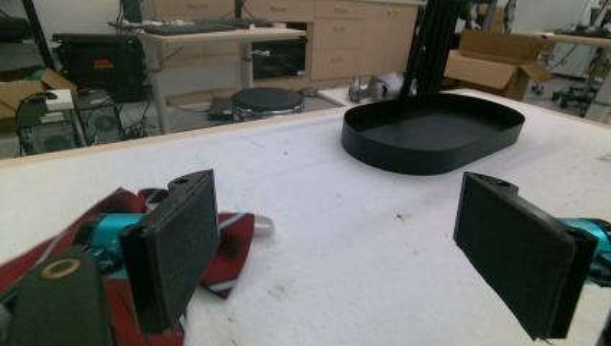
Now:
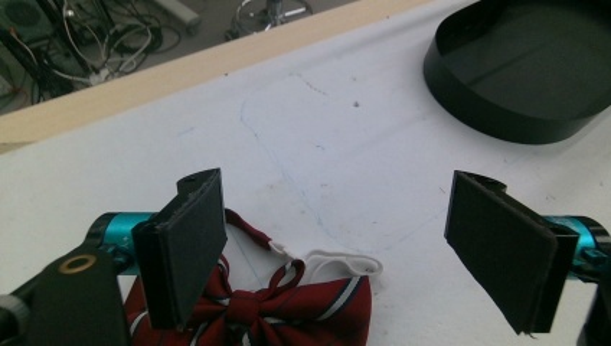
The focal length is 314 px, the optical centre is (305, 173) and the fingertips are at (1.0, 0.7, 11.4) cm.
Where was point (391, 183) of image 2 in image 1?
[299, 190]
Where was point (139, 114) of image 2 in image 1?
[121, 151]
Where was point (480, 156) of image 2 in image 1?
[374, 179]
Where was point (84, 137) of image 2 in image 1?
[74, 160]
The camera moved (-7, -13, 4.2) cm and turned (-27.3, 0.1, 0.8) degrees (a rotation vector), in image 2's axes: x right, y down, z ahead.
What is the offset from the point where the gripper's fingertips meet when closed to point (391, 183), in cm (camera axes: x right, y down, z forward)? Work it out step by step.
In image 1: (299, 190)
Lens distortion: small
Without the rotation = (299, 190) rotated by (27.3, -0.1, -0.8) degrees = (297, 32)
Shift in y = 32 − 183 = -151 px
Pixels from centre = 32 − 173 = -141 px
Depth = (focal length × move down − pixels from centre × move ahead) / shift = (314 × (-13) − (-141) × 4.2) / (-151) = (-4082 − (-592.2)) / (-151) = -3489.8 / (-151) = 23.1 cm
Right of the camera = (x − centre x) × depth / focal length = (391 − 305) × 23.1 / 314 = 6.3 cm
Down from the camera = (y − centre y) × depth / focal length = (183 − 173) × 23.1 / 314 = 0.7 cm
From the fingertips = (right, down, depth) − fingertips = (6.3, 0.7, 23.1) − (1.0, 0.7, 11.4) = (5.3, 0.0, 11.7) cm
Between the fingers? no
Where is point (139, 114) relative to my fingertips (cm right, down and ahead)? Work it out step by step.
In image 1: (121, 151)
Lens distortion: small
Without the rotation = (121, 151) rotated by (27.3, -0.1, -0.8) degrees = (88, -15)
Shift in y = -15 − 114 = -129 px
Pixels from centre = -15 − 173 = -188 px
Depth = (focal length × move down − pixels from centre × move ahead) / shift = (314 × (-13) − (-188) × 4.2) / (-129) = (-4082 − (-789.6)) / (-129) = -3292.4 / (-129) = 25.5 cm
Right of the camera = (x − centre x) × depth / focal length = (139 − 305) × 25.5 / 314 = -13.5 cm
Down from the camera = (y − centre y) × depth / focal length = (114 − 173) × 25.5 / 314 = -4.8 cm
From the fingertips = (right, down, depth) − fingertips = (-13.5, -4.8, 25.5) − (1.0, 0.7, 11.4) = (-14.5, -5.5, 14.1) cm
Between the fingers? no
